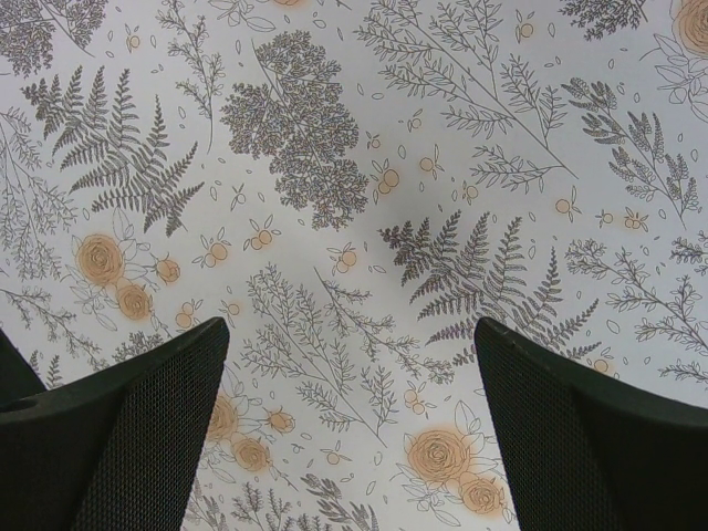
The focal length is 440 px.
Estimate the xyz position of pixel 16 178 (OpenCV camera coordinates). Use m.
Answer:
(-0.260, -0.071, 0.330)

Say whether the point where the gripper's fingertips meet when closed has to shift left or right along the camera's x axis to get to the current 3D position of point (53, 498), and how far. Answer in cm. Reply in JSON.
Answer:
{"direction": "left", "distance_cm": 4.4}

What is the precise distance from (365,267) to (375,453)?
5.36 inches

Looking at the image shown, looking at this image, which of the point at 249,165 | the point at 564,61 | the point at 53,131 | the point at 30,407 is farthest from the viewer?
the point at 53,131

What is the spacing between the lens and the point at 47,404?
7.6 centimetres

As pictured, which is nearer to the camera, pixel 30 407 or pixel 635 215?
pixel 30 407

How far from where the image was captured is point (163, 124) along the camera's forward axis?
304 millimetres

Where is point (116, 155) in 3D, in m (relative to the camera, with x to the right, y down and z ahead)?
(-0.173, -0.084, 0.313)

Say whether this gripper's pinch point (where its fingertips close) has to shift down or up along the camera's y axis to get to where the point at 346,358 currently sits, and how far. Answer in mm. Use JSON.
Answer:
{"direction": "down", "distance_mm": 43}

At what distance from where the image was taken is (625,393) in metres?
0.083

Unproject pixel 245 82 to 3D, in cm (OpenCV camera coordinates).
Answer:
(-7.3, -12.6, 29.0)

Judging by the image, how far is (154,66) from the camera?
0.981 feet

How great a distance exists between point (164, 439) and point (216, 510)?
296mm

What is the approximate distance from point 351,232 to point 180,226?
0.410ft

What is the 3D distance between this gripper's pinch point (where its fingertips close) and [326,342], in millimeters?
162

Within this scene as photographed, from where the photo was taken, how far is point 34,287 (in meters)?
0.342

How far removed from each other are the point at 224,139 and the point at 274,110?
0.041m

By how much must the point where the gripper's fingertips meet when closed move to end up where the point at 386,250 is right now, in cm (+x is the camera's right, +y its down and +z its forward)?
(2.3, -3.2, 14.1)

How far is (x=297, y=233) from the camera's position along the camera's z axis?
29.9 centimetres

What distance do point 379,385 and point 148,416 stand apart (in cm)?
22.7

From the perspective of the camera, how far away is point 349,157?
0.286m

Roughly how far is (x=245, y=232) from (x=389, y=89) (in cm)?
13.7

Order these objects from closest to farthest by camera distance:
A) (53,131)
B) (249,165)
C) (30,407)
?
(30,407)
(249,165)
(53,131)

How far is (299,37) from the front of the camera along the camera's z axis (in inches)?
11.00

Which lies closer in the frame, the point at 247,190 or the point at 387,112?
the point at 387,112

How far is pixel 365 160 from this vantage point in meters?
0.284

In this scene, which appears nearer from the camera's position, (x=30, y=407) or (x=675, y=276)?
(x=30, y=407)
